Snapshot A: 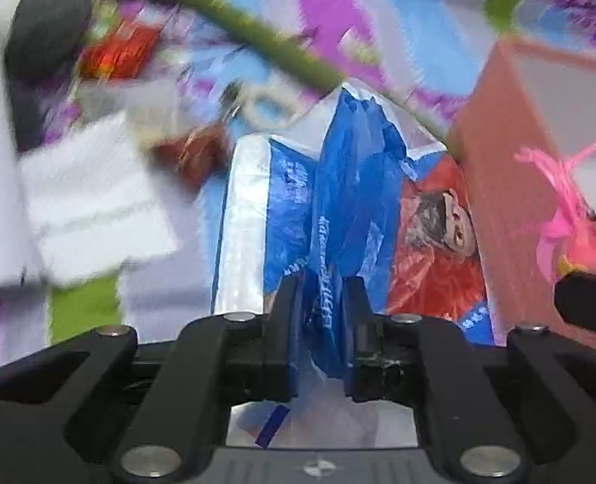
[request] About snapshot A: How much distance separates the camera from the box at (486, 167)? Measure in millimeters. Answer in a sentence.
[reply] The depth is 443 millimetres.
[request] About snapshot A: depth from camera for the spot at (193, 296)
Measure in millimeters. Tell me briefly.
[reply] Approximately 365 millimetres.
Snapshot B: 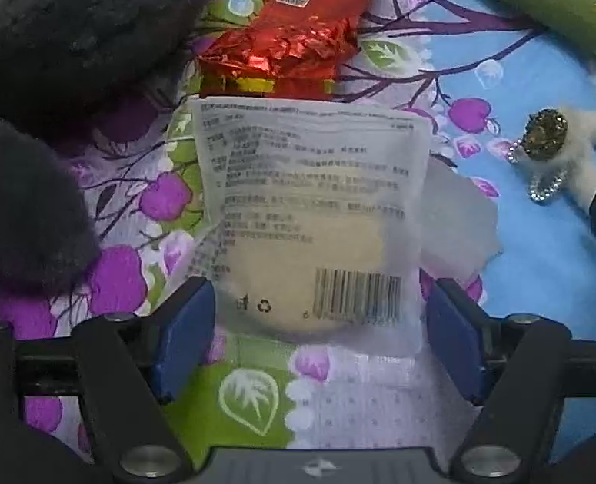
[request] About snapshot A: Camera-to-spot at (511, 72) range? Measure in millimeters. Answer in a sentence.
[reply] It's about 411 millimetres away.
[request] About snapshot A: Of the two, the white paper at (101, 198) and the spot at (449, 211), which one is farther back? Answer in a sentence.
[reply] The white paper at (101, 198) is further.
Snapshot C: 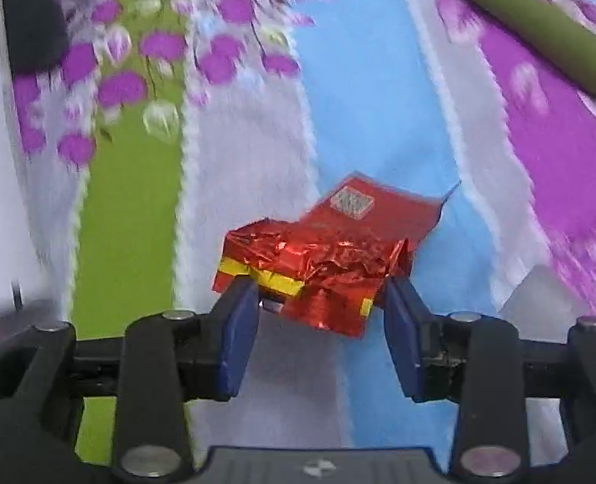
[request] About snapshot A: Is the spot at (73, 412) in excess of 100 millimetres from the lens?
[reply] No
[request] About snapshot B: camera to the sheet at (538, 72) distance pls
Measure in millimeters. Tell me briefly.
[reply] Close to 232 millimetres.
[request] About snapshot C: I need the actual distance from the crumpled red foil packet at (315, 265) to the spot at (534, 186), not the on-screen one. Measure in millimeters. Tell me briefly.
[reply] Around 169 millimetres, point to point.
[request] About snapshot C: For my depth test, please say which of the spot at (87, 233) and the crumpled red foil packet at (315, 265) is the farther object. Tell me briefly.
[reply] The spot at (87, 233), by depth.
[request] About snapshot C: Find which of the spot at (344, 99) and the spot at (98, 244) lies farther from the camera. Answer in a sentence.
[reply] The spot at (344, 99) is more distant.
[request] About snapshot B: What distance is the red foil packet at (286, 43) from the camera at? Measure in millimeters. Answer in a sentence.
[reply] I'd say 222 millimetres.
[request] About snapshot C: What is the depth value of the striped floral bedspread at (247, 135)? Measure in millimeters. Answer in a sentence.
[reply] I'd estimate 266 millimetres.
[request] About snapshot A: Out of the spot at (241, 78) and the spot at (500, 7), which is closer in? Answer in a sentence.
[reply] It looks like the spot at (241, 78) is nearer.
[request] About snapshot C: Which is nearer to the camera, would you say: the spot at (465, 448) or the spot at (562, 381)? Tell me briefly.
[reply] The spot at (465, 448).
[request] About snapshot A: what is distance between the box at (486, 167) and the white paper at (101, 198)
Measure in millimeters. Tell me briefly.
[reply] About 296 millimetres apart.
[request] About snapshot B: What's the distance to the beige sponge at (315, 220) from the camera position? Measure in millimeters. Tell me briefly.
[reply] Depth: 165 millimetres.
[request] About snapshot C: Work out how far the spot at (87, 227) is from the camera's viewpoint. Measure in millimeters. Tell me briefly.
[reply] 238 millimetres, roughly.
